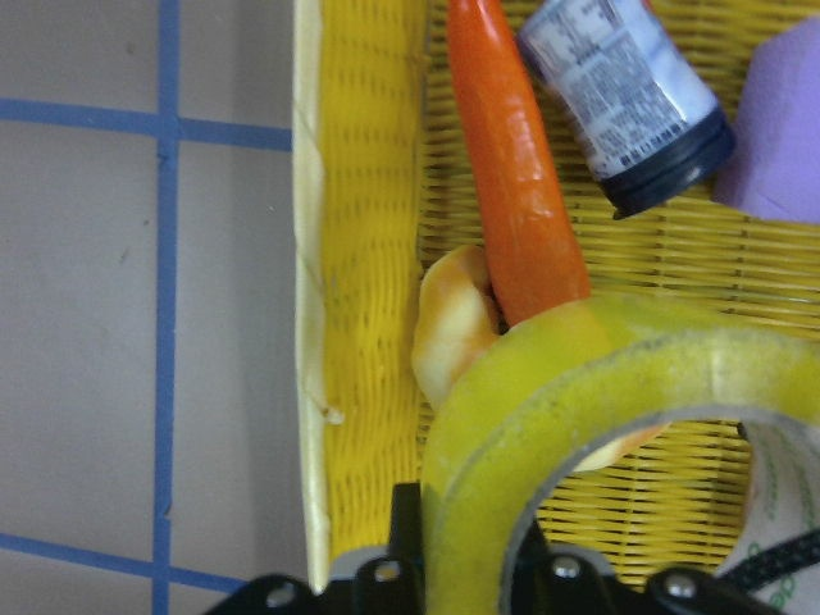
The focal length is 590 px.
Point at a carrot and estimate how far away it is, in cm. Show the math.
Position in the image: (536, 265)
Endpoints: (472, 165), (547, 143)
Apparent size = √((547 − 472)² + (165 − 143)²) = 78 px
True size ≈ 2.8 cm
Depth = focal length × true size ÷ apparent size = 590 × 2.8 ÷ 78 = 21.2 cm
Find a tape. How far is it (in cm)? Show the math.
Position in the image: (596, 370)
Endpoints: (423, 521), (749, 328)
Apparent size = √((749 − 423)² + (521 − 328)²) = 379 px
True size ≈ 7.6 cm
Depth = focal length × true size ÷ apparent size = 590 × 7.6 ÷ 379 = 11.8 cm
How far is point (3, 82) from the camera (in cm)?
28.1
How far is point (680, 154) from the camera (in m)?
0.199
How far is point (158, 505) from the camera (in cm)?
32.2
